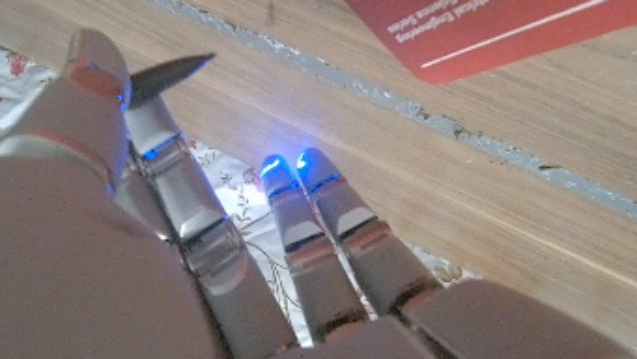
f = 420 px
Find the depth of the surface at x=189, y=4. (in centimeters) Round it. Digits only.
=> 30
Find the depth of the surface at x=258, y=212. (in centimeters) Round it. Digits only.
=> 54
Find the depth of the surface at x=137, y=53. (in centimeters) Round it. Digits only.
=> 40
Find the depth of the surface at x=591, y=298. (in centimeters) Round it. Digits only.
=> 44
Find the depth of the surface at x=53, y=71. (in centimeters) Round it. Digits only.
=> 57
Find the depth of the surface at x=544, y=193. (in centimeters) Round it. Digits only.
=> 32
